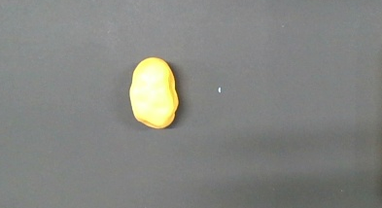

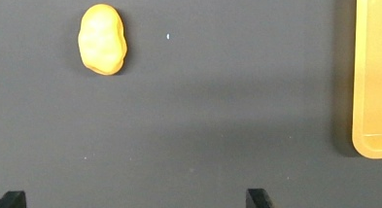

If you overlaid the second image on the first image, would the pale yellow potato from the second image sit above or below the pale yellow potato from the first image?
Above

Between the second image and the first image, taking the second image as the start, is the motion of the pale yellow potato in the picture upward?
No

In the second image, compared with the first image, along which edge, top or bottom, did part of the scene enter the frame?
Bottom

